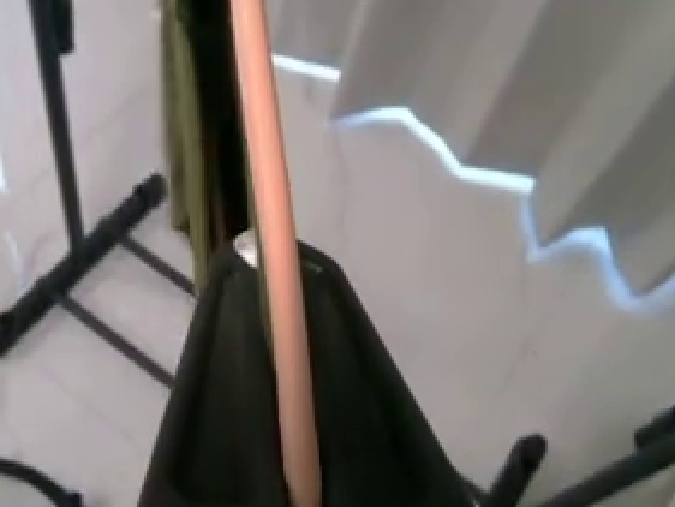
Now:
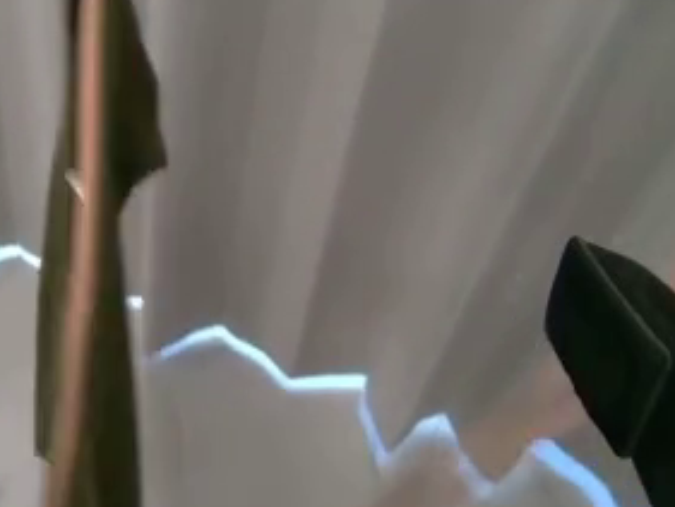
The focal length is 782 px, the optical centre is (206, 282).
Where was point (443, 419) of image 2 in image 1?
[600, 233]
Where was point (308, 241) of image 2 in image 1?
[523, 13]
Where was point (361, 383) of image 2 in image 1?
[528, 185]
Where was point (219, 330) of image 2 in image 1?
[404, 112]
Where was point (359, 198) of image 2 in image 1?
out of view
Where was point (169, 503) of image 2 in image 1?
[329, 243]
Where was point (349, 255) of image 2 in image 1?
[560, 33]
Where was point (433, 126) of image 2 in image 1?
out of view
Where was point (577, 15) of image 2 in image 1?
out of view
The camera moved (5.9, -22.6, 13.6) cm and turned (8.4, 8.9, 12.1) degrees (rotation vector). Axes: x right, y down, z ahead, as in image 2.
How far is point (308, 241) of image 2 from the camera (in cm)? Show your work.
In image 1: (523, 13)
Lens distortion: small
Without the rotation = (523, 13) rotated by (-8.4, -8.9, -12.1) degrees = (334, 101)
Disparity in y = 101 - 241 = -140 px
Pixels from centre = 101 - 282 = -181 px
Depth = (focal length * move down - pixels from centre * move ahead) / disparity = (782 * (-22.6) - (-181) * 13.6) / (-140) = (-17673.2 - (-2461.6)) / (-140) = -15211.6 / (-140) = 108.7 cm
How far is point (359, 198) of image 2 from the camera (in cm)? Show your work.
In image 1: out of view, so can't triangulate
Depth by eye ≈ 98.6 cm
